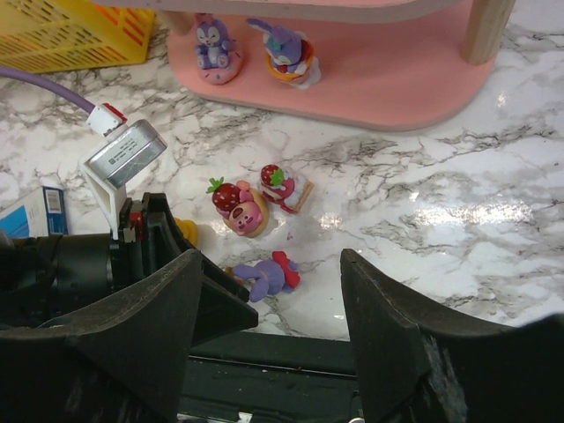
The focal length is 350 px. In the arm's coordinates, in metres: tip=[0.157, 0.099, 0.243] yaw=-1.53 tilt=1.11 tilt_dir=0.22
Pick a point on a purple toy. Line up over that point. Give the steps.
Purple toy: at (212, 34)
Going straight down, the gripper lands at: (356, 274)
Error right in the image ≈ -0.130 m
Error up in the image ≈ 0.266 m
Image right, in the arm's axes = (cos(yaw), sin(yaw)) = (cos(-1.53), sin(-1.53)) = (0.041, -0.999)
Image up, in the arm's axes = (-sin(yaw), cos(yaw)) = (0.999, 0.041)
Move = error right · image right + error up · image up = -0.130 · (0.041, -0.999) + 0.266 · (0.999, 0.041) = (0.260, 0.141) m
Target = tip + move = (0.157, 0.099) + (0.260, 0.141) = (0.417, 0.240) m
Distance to move = √(0.260² + 0.141²) = 0.296 m
Lined up before moving (within 0.02 m)? 0.296 ≥ 0.02, so no
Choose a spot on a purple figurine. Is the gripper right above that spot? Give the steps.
Purple figurine: at (275, 275)
Going straight down, the gripper lands at: (356, 274)
Error right in the image ≈ -0.074 m
Error up in the image ≈ 0.000 m
Image right, in the arm's axes = (cos(yaw), sin(yaw)) = (cos(-1.53), sin(-1.53)) = (0.041, -0.999)
Image up, in the arm's axes = (-sin(yaw), cos(yaw)) = (0.999, 0.041)
Move = error right · image right + error up · image up = -0.074 · (0.041, -0.999) + 0.000 · (0.999, 0.041) = (-0.003, 0.074) m
Target = tip + move = (0.157, 0.099) + (-0.003, 0.074) = (0.154, 0.173) m
Distance to move = √((-0.003)² + 0.074²) = 0.074 m
Lined up (within 0.02 m)? 0.074 ≥ 0.02, so no
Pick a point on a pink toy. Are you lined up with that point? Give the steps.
Pink toy: at (286, 189)
Going straight down, the gripper lands at: (356, 274)
Error right in the image ≈ -0.059 m
Error up in the image ≈ 0.086 m
Image right, in the arm's axes = (cos(yaw), sin(yaw)) = (cos(-1.53), sin(-1.53)) = (0.041, -0.999)
Image up, in the arm's axes = (-sin(yaw), cos(yaw)) = (0.999, 0.041)
Move = error right · image right + error up · image up = -0.059 · (0.041, -0.999) + 0.086 · (0.999, 0.041) = (0.083, 0.062) m
Target = tip + move = (0.157, 0.099) + (0.083, 0.062) = (0.240, 0.161) m
Distance to move = √(0.083² + 0.062²) = 0.104 m
Lined up (within 0.02 m)? 0.104 ≥ 0.02, so no
